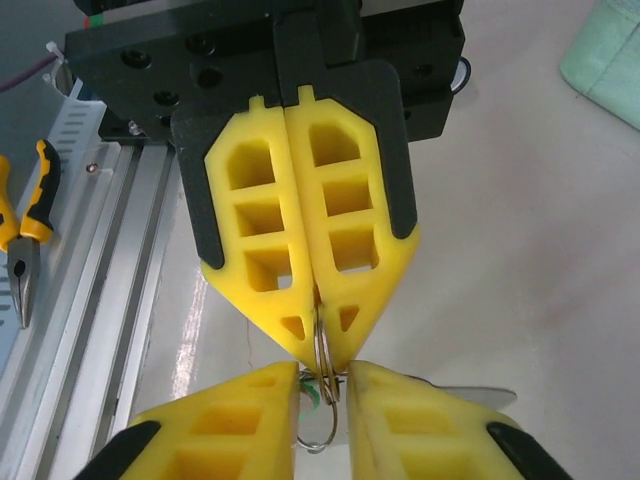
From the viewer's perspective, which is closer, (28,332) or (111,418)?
(111,418)

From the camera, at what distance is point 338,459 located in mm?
225

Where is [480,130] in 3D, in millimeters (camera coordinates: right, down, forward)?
(142, -96, 342)

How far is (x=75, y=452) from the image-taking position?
0.229 metres

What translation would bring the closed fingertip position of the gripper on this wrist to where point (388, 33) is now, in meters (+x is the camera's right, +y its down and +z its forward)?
(0.018, -0.091, 0.015)

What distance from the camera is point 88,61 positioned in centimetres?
9.1

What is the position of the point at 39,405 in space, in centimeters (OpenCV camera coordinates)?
(-17.3, 10.3, 24.1)

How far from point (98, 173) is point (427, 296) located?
0.921 feet

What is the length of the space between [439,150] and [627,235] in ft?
0.503

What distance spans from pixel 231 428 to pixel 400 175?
61mm

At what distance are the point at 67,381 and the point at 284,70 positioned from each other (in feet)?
0.840

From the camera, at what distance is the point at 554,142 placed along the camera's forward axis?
0.335 m

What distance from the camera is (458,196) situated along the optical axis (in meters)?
0.310

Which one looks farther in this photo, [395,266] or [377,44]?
[377,44]

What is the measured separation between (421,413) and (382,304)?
0.99 inches

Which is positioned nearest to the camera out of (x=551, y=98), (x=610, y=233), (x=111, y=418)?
(x=111, y=418)

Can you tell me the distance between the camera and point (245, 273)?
8.9cm

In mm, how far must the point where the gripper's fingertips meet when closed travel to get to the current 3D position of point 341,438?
160

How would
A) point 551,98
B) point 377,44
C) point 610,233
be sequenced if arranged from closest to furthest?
point 377,44 → point 610,233 → point 551,98

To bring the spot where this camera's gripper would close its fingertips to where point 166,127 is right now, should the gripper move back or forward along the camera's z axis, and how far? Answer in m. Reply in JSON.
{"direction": "forward", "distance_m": 0.021}

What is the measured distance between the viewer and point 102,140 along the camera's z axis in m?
0.341

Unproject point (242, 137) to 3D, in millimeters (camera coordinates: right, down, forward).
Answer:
(-17, -23, 88)

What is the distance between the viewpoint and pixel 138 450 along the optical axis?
0.186 feet

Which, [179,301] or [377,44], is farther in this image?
[179,301]

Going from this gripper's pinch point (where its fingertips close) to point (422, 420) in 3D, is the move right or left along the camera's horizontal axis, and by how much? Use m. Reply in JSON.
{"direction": "right", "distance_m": 0.018}

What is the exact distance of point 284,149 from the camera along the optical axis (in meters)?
0.086

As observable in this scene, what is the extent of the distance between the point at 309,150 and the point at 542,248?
262 millimetres
